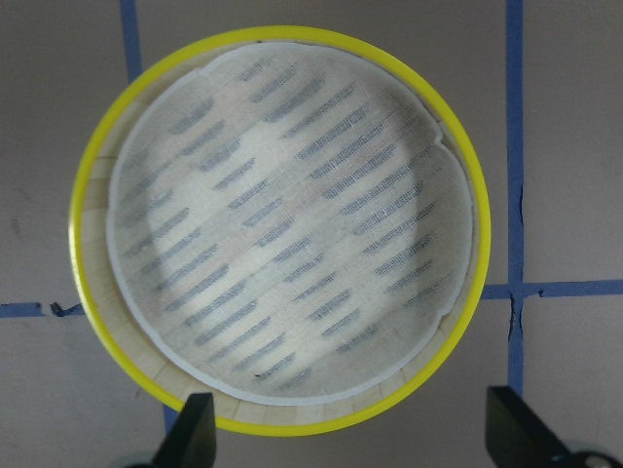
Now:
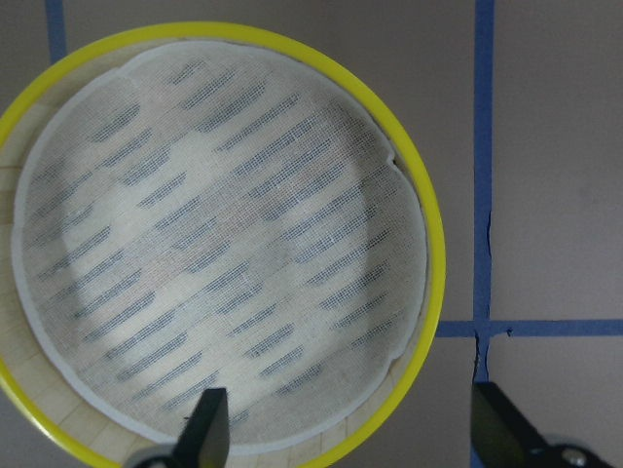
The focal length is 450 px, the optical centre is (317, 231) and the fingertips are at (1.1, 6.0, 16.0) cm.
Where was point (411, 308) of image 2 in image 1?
[458, 271]
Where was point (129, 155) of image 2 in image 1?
[205, 144]
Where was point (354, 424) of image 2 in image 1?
[411, 372]
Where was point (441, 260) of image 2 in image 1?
[487, 226]
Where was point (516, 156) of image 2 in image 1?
[544, 135]
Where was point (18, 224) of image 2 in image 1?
[111, 208]
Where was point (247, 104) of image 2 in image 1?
[309, 96]
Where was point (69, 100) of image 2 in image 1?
[158, 98]
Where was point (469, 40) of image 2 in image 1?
[501, 33]
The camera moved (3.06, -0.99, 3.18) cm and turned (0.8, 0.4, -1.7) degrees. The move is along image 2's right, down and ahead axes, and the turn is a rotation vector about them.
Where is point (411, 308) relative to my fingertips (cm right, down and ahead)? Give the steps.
In image 1: (458, 271)
Lens distortion: small
With the camera's turn undone = (458, 271) rotated by (-0.8, -0.4, 1.7) degrees = (453, 281)
Parallax in x = 453 − 411 = 42 px
Pixels from centre = 453 − 317 = 136 px
Depth = (focal length × move right − pixels from centre × move ahead) ÷ parallax = (450 × 3.06 − 136 × 3.18) ÷ 42 = (1377 − 432.48) ÷ 42 = 944.52 ÷ 42 = 22.5 cm
Right of the camera = (x − centre x) × depth ÷ focal length = (411 − 317) × 22.5 ÷ 450 = 4.7 cm
Down from the camera = (y − centre y) × depth ÷ focal length = (308 − 231) × 22.5 ÷ 450 = 3.9 cm
From the fingertips = (right, down, depth) − fingertips = (4.7, 3.9, 22.5) − (1.1, 6.0, 16.0) = (3.6, -2.1, 6.5) cm
If I closed now, would that point be between the fingertips? no
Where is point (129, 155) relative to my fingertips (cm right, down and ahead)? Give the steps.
In image 1: (205, 144)
Lens distortion: small
With the camera's turn undone = (205, 144) rotated by (-0.8, -0.4, 1.7) degrees = (204, 147)
Parallax in x = 204 − 129 = 75 px
Pixels from centre = 204 − 317 = -113 px
Depth = (focal length × move right − pixels from centre × move ahead) ÷ parallax = (450 × 3.06 − (-113) × 3.18) ÷ 75 = (1377 − (-359.34)) ÷ 75 = 1736.34 ÷ 75 = 23.2 cm
Right of the camera = (x − centre x) × depth ÷ focal length = (129 − 317) × 23.2 ÷ 450 = -9.7 cm
Down from the camera = (y − centre y) × depth ÷ focal length = (155 − 231) × 23.2 ÷ 450 = -3.9 cm
From the fingertips = (right, down, depth) − fingertips = (-9.7, -3.9, 23.2) − (1.1, 6.0, 16.0) = (-10.8, -9.9, 7.2) cm
If I closed now, would that point be between the fingertips? no
